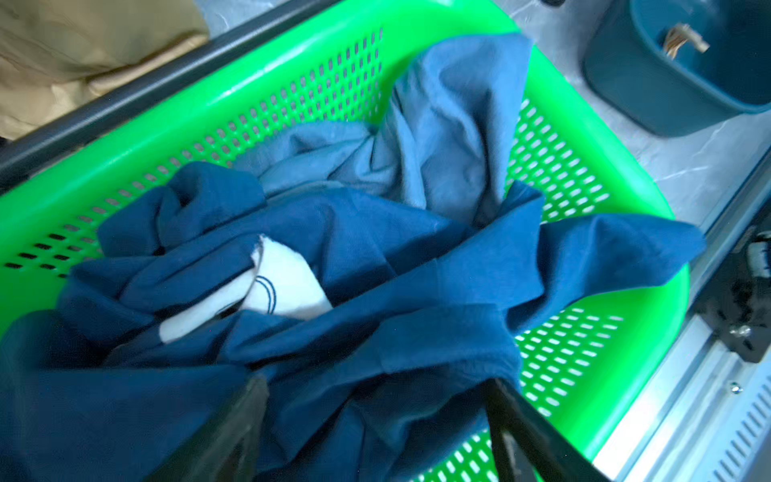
How far should I advance the hand so its fingertips are level with the slate-blue t-shirt at <450, 125>? Give it in millimeters. Use a full sentence. Depth-wise, along the approach, the slate-blue t-shirt at <450, 125> lies in front of the fingers by 126 mm.
What's the fingertip-to-target distance if the target is the navy t-shirt at <375, 271>? Give it in millimeters. Use a full sentence. Right now, the navy t-shirt at <375, 271> is 59 mm from the gripper tips.
State the up/down offset of the slate-blue t-shirt at <450, 125> from the gripper's pointing line in the gripper's own frame. Give it in millimeters. Use a full sentence. The vertical component of the slate-blue t-shirt at <450, 125>'s offset from the gripper axis, in the wrist image, is 69 mm up.
how much to nudge the hand left or right for the slate-blue t-shirt at <450, 125>
Give it in millimeters. Use a full sentence. Taken left-right from the claw, the slate-blue t-shirt at <450, 125> is located 48 mm to the right.
